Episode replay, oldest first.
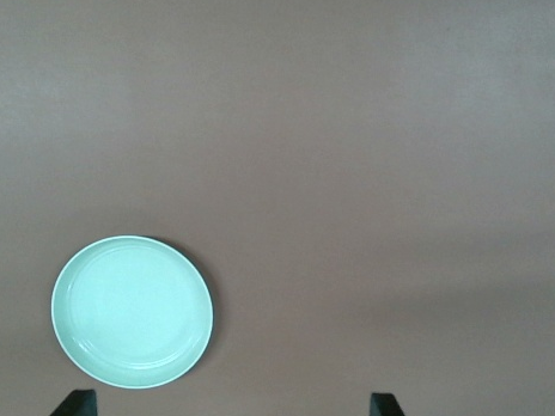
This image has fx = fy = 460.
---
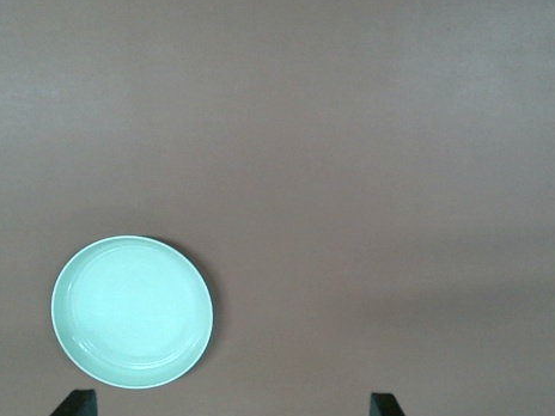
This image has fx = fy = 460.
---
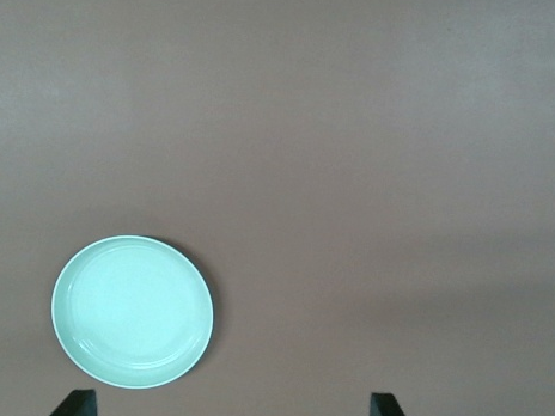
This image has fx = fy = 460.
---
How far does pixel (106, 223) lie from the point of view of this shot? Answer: 22.4 in
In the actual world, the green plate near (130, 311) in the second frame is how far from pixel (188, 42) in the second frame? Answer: 13.2 in
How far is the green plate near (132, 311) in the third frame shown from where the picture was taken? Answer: 22.7 in
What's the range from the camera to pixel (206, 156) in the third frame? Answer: 22.2 in
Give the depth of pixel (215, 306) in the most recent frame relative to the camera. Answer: 23.1 in
